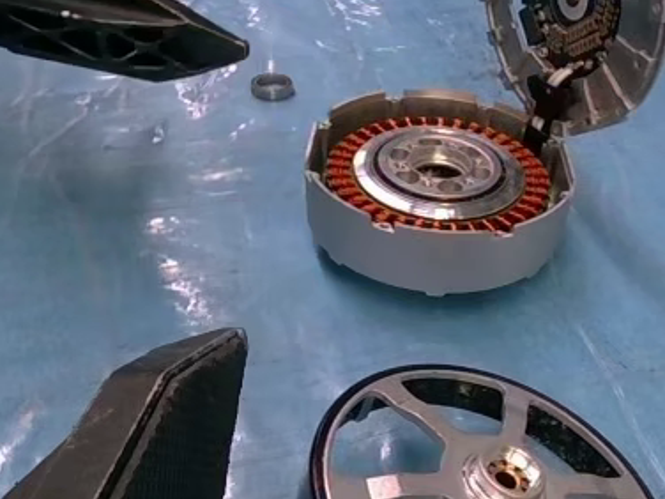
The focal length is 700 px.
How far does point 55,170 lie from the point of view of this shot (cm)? 28.5
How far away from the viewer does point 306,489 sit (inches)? 5.5
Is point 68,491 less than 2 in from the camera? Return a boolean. false
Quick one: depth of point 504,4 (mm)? 256
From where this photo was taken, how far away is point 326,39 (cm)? 38.4
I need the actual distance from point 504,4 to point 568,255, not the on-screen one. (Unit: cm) 9.6
